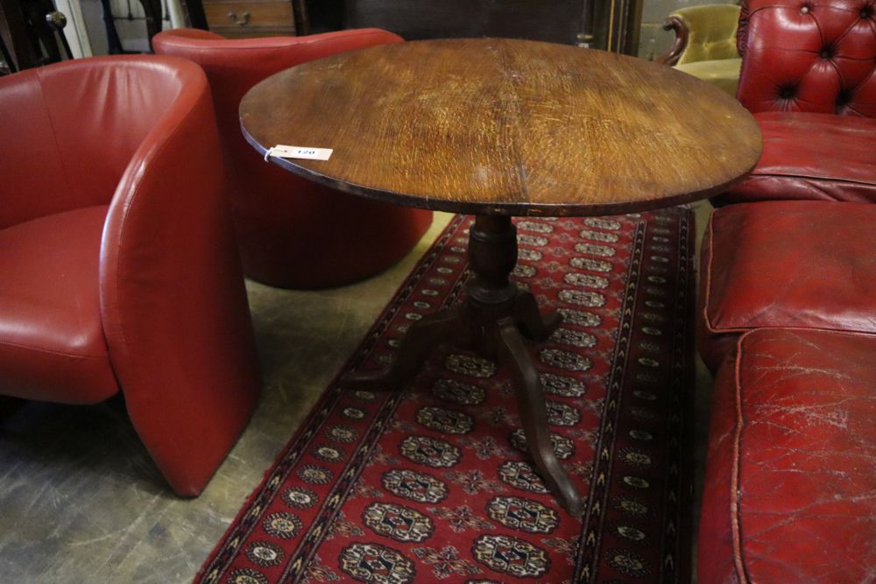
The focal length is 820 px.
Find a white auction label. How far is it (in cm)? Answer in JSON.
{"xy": [300, 152], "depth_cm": 133.0}
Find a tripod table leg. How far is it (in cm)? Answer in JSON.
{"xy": [535, 416], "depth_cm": 165.6}
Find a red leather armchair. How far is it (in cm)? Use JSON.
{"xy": [286, 200], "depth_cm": 209.1}
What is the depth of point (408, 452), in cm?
172.4
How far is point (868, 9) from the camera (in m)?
2.037
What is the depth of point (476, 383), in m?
1.913
